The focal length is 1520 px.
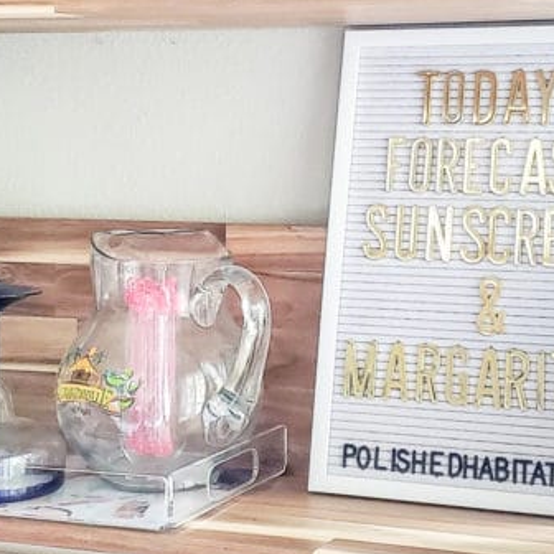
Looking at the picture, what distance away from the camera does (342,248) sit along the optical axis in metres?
1.50

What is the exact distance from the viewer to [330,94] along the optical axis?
1539 millimetres

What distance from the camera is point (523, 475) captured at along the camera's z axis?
4.60 feet

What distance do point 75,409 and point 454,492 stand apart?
0.36m

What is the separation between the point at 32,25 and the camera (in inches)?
60.9

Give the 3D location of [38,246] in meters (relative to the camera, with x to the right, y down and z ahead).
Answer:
(-0.26, -0.03, 1.65)

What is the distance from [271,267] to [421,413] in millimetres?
226

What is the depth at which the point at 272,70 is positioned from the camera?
1.56m

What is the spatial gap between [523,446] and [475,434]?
5cm

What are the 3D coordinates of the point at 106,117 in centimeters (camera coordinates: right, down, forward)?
(-19, -17, 164)

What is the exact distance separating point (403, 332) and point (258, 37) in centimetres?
35

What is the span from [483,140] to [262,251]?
258mm

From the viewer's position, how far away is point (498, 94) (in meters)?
1.45

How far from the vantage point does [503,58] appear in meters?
1.45

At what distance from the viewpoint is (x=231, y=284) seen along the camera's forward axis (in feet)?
4.62

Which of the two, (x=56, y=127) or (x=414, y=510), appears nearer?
(x=414, y=510)

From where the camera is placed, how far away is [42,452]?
1.43 m

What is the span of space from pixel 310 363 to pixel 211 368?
6.2 inches

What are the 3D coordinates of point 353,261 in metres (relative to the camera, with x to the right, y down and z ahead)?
(0.08, -0.02, 1.50)
